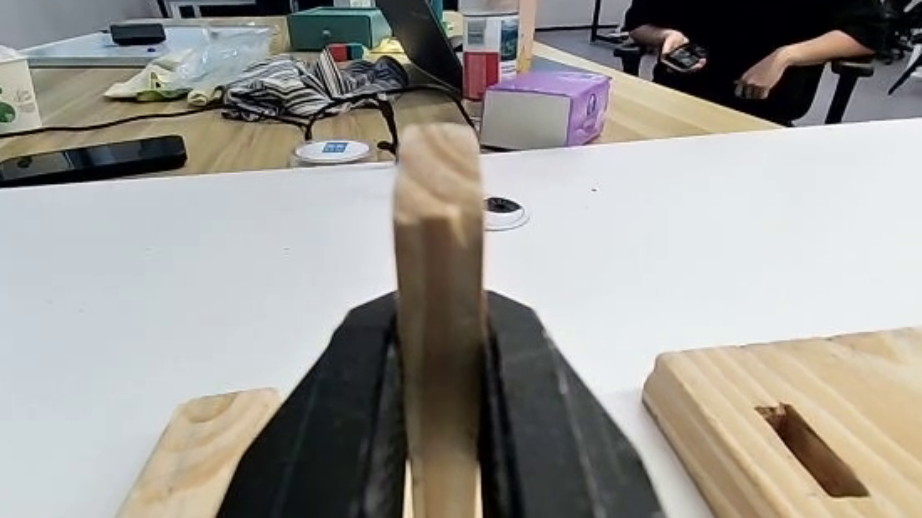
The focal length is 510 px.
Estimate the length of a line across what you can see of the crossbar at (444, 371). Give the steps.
Real span ≈ 1.1 cm
Endpoints: (403, 372), (480, 371)
Apparent span = √((480 − 403)² + (372 − 371)²) = 77 px
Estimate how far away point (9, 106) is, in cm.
57.3
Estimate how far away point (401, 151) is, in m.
0.074
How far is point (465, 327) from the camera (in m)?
0.071
